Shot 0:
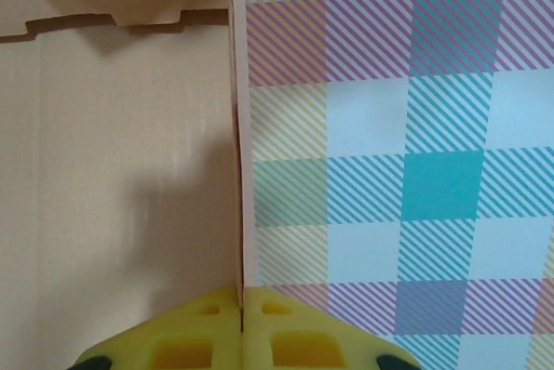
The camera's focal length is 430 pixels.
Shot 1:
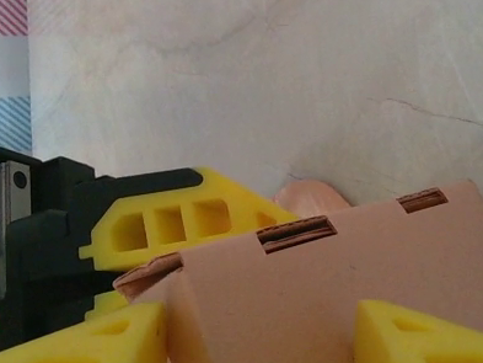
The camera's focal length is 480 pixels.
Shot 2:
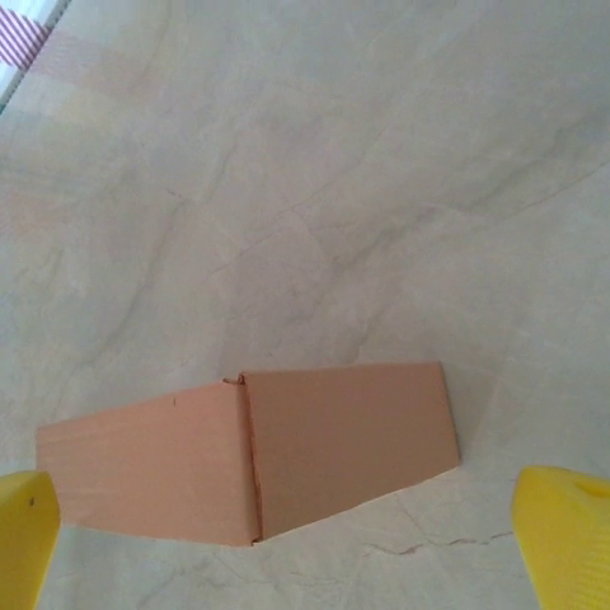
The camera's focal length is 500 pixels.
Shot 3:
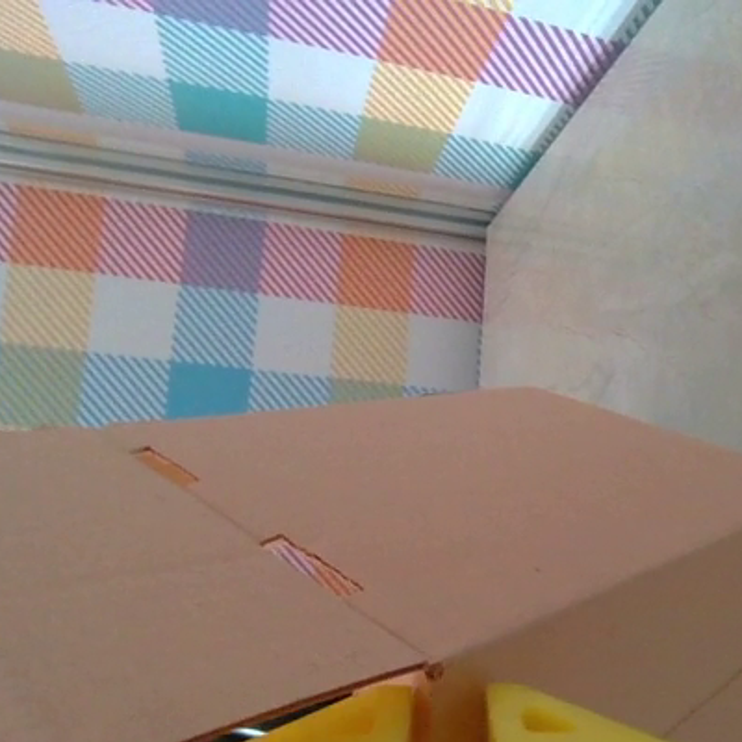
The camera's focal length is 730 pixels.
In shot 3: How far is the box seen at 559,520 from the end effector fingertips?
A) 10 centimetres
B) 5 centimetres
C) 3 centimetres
B
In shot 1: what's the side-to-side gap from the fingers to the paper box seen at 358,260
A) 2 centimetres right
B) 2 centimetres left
A
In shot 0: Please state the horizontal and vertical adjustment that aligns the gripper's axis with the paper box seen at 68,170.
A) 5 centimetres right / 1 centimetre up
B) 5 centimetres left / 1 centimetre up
B
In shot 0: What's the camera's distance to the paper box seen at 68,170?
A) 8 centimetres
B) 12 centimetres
B
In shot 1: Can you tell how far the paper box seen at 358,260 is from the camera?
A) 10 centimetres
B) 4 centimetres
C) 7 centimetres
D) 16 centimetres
A
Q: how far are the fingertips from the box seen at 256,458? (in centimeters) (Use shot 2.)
3 centimetres
